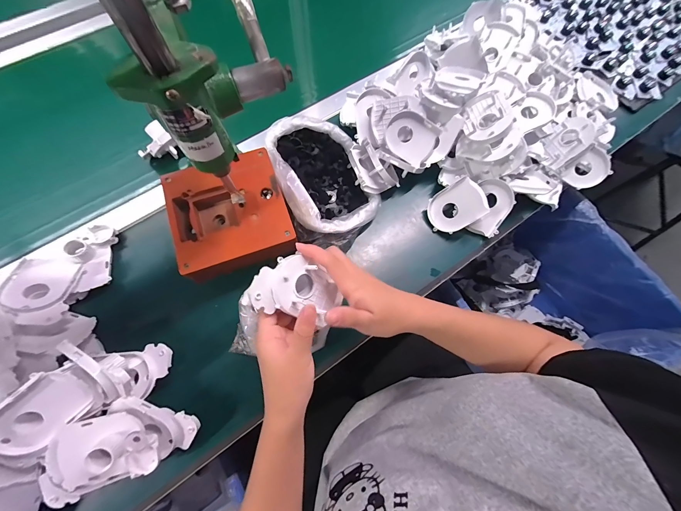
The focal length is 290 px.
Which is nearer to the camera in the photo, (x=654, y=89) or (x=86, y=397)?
(x=86, y=397)

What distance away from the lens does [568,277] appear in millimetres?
746

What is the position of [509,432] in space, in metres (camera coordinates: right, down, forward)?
(0.141, 0.148, 0.242)

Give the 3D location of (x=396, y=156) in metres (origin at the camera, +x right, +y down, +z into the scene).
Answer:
(0.086, -0.153, 0.448)

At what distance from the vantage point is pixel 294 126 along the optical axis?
45.2 cm

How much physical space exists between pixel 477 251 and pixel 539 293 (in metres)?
0.566

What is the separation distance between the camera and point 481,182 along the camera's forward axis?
1.463 ft

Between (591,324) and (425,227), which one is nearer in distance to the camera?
(425,227)

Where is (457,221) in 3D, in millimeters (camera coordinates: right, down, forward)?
(183, -53, 453)

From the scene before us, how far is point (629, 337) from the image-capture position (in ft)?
2.009

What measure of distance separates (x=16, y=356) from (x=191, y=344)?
174 mm

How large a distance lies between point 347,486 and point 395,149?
0.426 meters

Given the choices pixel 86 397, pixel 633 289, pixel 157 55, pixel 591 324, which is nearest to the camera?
pixel 157 55

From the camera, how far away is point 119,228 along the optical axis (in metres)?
0.444

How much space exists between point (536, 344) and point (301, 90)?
3.584 ft

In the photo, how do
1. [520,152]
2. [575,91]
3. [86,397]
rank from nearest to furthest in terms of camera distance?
[86,397], [520,152], [575,91]

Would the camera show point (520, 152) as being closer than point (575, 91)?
Yes

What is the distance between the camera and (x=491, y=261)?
2.755ft

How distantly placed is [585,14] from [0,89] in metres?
1.822

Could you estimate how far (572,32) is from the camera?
0.589 metres

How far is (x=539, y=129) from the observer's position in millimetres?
458

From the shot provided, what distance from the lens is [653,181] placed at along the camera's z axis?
1075 mm

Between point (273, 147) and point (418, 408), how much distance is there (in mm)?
405
